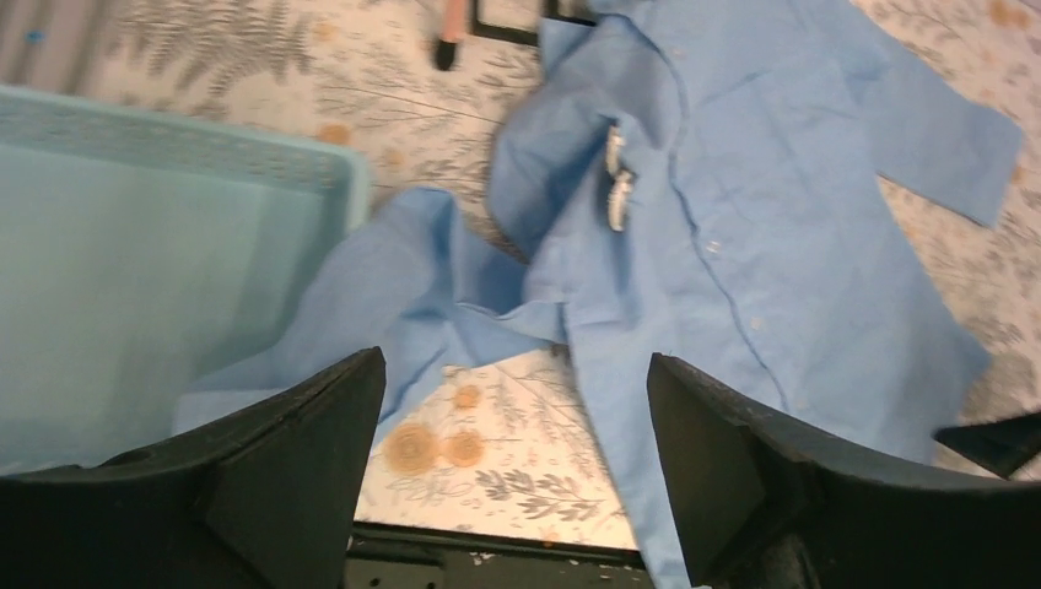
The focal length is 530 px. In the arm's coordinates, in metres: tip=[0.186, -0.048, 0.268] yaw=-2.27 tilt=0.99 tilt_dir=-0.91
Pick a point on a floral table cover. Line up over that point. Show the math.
Floral table cover: pixel (491, 455)
Where the gripper would land: (417, 354)
Error right in the picture ≈ 0.063 m
Error up in the picture ≈ -0.079 m
Picture right, in the arm's axes = (cos(yaw), sin(yaw)) = (cos(-2.27), sin(-2.27)) = (-0.644, -0.765)
Picture up, in the arm's axes = (-sin(yaw), cos(yaw)) = (0.765, -0.644)
Move = error right × picture right + error up × picture up = 0.063 × (-0.644, -0.765) + (-0.079) × (0.765, -0.644) = (-0.101, 0.003) m
Target = tip + move = (0.186, -0.048) + (-0.101, 0.003) = (0.085, -0.045) m
Length of the move = √((-0.101)² + 0.003²) = 0.101 m
Lined up before the move (within 0.02 m)? 0.101 ≥ 0.02, so no
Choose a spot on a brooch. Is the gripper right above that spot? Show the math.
Brooch: pixel (620, 185)
Where the gripper would land: (417, 354)
Error right in the picture ≈ 0.126 m
Error up in the picture ≈ 0.115 m
Picture right, in the arm's axes = (cos(yaw), sin(yaw)) = (cos(-2.27), sin(-2.27)) = (-0.644, -0.765)
Picture up, in the arm's axes = (-sin(yaw), cos(yaw)) = (0.765, -0.644)
Move = error right × picture right + error up × picture up = 0.126 × (-0.644, -0.765) + 0.115 × (0.765, -0.644) = (0.007, -0.170) m
Target = tip + move = (0.186, -0.048) + (0.007, -0.170) = (0.193, -0.218) m
Length of the move = √(0.007² + (-0.170)²) = 0.170 m
Lined up (within 0.02 m)? 0.170 ≥ 0.02, so no
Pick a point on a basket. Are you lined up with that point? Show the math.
Basket: pixel (183, 149)
Where the gripper would land: (417, 354)
Error right in the picture ≈ -0.145 m
Error up in the picture ≈ 0.123 m
Picture right, in the arm's axes = (cos(yaw), sin(yaw)) = (cos(-2.27), sin(-2.27)) = (-0.644, -0.765)
Picture up, in the arm's axes = (-sin(yaw), cos(yaw)) = (0.765, -0.644)
Move = error right × picture right + error up × picture up = -0.145 × (-0.644, -0.765) + 0.123 × (0.765, -0.644) = (0.187, 0.032) m
Target = tip + move = (0.186, -0.048) + (0.187, 0.032) = (0.373, -0.016) m
Length of the move = √(0.187² + 0.032²) = 0.190 m
Lined up (within 0.02 m)? 0.190 ≥ 0.02, so no
